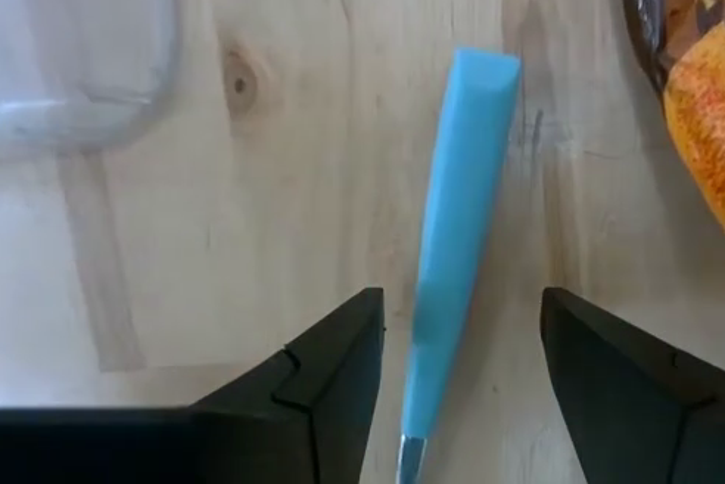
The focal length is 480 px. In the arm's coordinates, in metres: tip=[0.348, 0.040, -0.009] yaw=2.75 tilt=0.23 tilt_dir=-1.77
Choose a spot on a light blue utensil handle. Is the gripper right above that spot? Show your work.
Light blue utensil handle: pixel (456, 204)
Going straight down, the gripper lands at: (466, 306)
Gap right in the picture ≈ -0.003 m
Gap up in the picture ≈ 0.024 m
Picture right, in the arm's axes = (cos(yaw), sin(yaw)) = (cos(2.75), sin(2.75)) = (-0.924, 0.382)
Picture up, in the arm's axes = (-sin(yaw), cos(yaw)) = (-0.382, -0.924)
Move = gap right · picture right + gap up · picture up = -0.003 · (-0.924, 0.382) + 0.024 · (-0.382, -0.924) = (-0.006, -0.023) m
Goal = tip + move = (0.348, 0.040) + (-0.006, -0.023) = (0.342, 0.017) m
Distance to move = √((-0.006)² + (-0.023)²) = 0.024 m
Lined up (within 0.02 m)? 0.024 ≥ 0.02, so no
